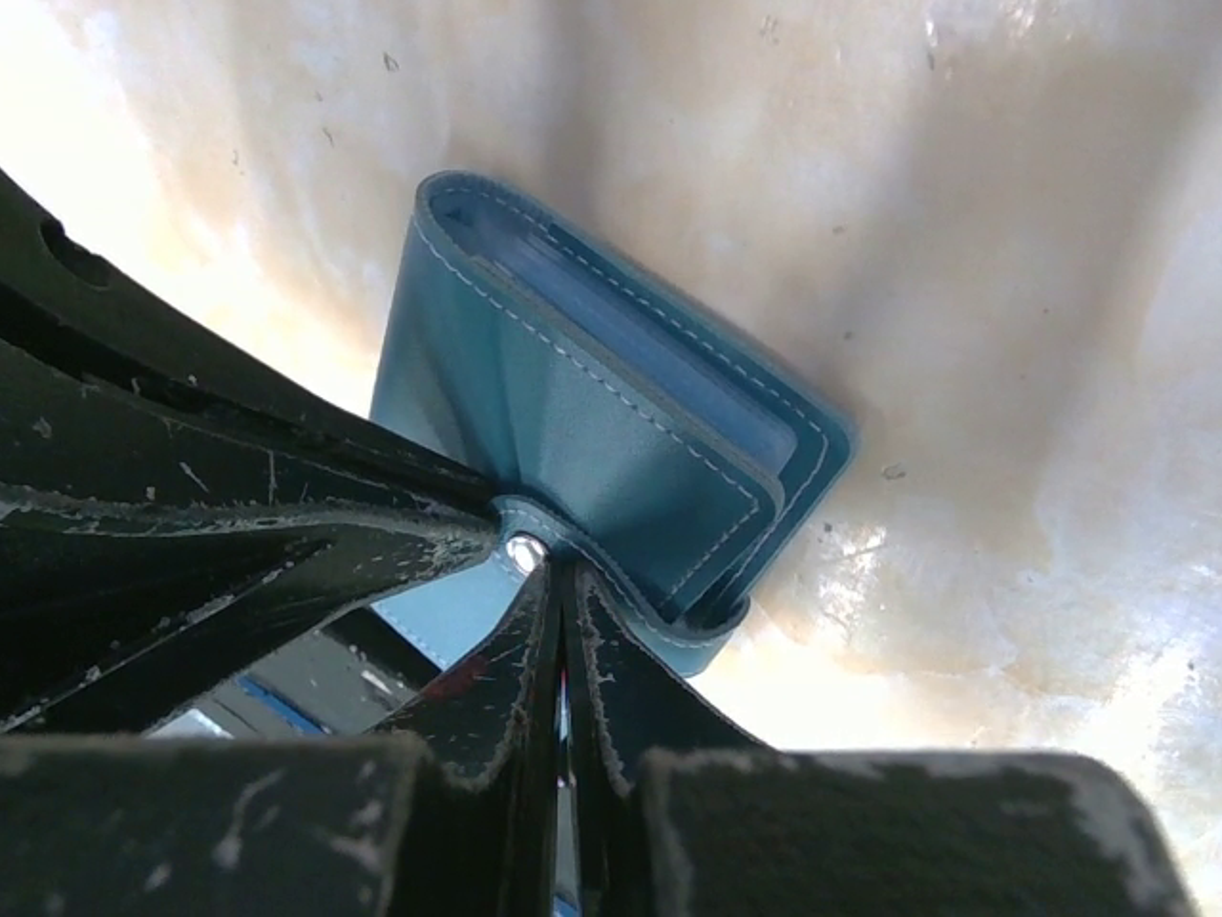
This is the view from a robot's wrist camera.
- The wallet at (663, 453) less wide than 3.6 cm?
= No.
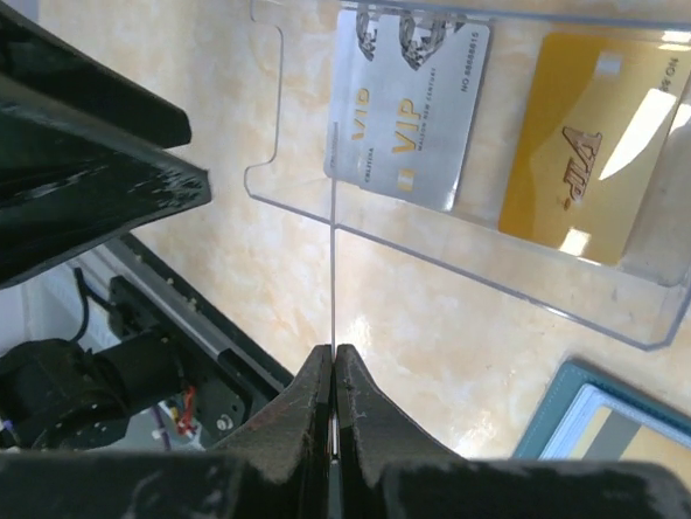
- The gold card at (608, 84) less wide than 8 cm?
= Yes.
